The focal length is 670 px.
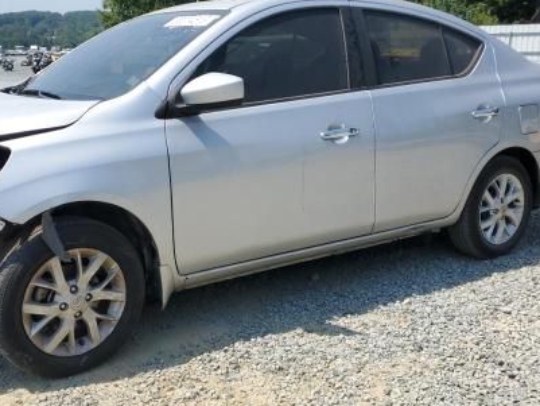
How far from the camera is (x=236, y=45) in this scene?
378 cm

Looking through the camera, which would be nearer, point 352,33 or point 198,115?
point 198,115

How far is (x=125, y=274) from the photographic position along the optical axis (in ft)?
11.1

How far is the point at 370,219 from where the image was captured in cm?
426

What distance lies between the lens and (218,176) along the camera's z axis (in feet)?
11.7

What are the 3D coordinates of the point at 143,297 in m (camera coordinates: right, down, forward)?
(-0.66, 0.49, 3.47)

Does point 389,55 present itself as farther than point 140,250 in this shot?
Yes

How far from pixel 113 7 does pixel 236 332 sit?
67780mm

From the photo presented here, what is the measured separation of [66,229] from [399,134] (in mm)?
2144

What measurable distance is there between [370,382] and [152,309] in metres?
1.47

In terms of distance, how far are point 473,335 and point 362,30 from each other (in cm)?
194

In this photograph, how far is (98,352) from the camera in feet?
11.0

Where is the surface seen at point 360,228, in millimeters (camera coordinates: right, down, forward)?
(555, 157, 4242)

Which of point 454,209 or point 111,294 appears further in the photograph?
point 454,209

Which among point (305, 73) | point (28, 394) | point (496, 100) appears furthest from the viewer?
point (496, 100)

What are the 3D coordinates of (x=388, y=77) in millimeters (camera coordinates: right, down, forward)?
(750, -798, 4333)

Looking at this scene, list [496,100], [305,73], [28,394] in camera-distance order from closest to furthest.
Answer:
[28,394], [305,73], [496,100]

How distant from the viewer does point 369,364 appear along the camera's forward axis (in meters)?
3.46

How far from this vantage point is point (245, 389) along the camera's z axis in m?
3.23

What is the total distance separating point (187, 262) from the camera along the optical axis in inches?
142

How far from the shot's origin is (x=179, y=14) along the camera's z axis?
418cm

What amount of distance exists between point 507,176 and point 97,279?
9.98 ft

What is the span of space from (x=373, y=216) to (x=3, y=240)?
2216 millimetres
